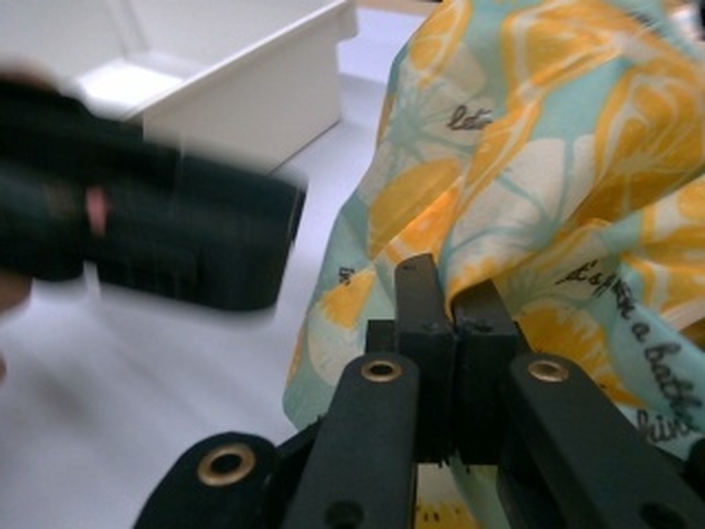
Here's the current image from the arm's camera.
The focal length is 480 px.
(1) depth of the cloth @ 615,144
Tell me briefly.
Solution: About 0.098 m from the camera.
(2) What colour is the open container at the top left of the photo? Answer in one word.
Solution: White
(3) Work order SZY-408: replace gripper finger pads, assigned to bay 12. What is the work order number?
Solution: SZY-408
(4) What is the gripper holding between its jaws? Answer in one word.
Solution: Cloth
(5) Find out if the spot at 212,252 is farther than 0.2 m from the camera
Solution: no
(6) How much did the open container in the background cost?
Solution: The photo can't show how much the container cost.
